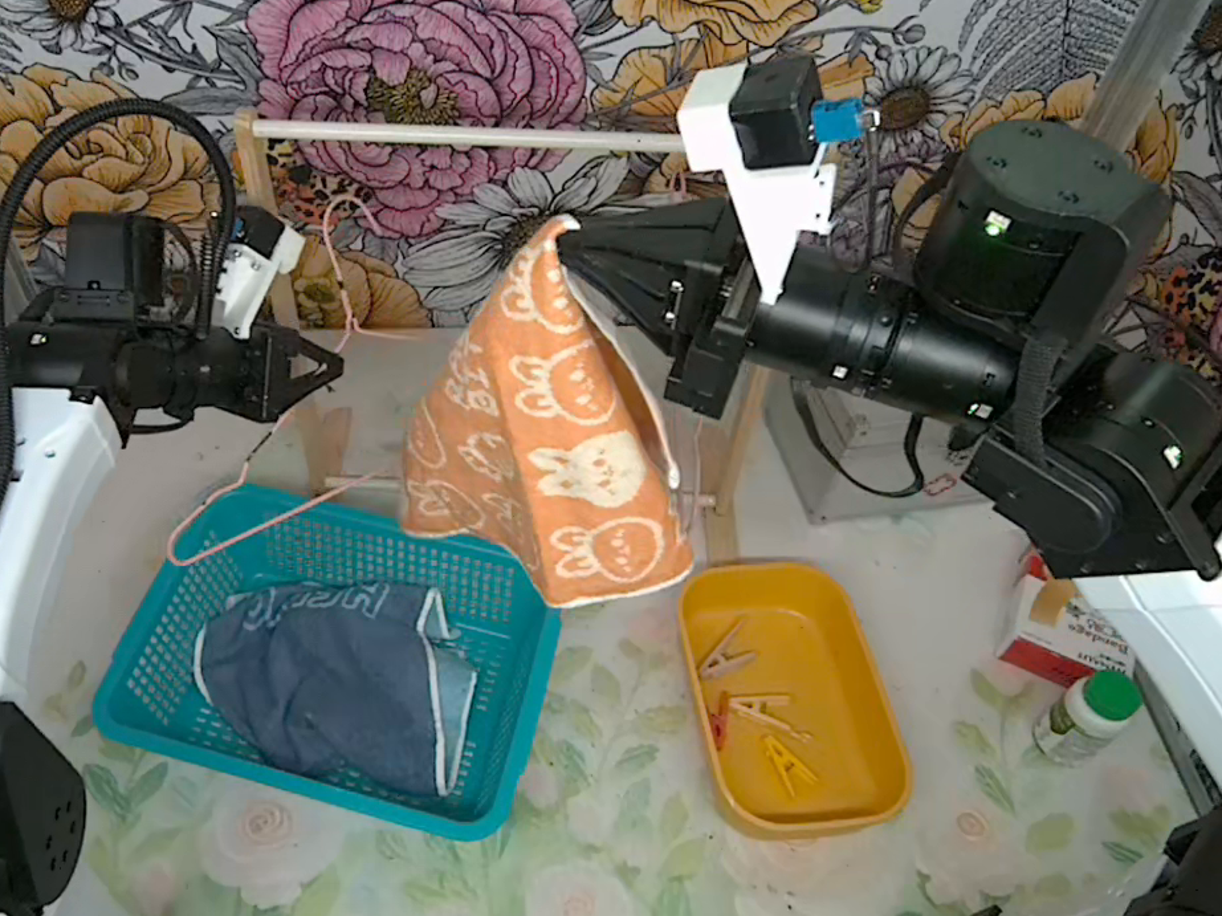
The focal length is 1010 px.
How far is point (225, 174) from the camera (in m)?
0.670
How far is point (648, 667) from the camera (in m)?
0.959
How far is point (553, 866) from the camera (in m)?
0.843
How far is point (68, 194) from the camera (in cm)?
112.7
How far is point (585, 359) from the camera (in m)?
0.507
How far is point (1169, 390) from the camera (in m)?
0.385
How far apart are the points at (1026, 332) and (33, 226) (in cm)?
107.1
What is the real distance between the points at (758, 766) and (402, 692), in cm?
32.0
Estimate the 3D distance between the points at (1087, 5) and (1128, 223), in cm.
80.2
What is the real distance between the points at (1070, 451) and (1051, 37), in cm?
80.8
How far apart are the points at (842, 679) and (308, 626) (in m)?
0.497
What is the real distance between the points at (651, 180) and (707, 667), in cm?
52.4
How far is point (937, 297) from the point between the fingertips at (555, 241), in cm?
17.0
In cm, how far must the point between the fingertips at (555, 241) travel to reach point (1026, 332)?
20.3
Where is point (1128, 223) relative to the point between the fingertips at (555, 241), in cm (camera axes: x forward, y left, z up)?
-13.7, -18.3, -1.9
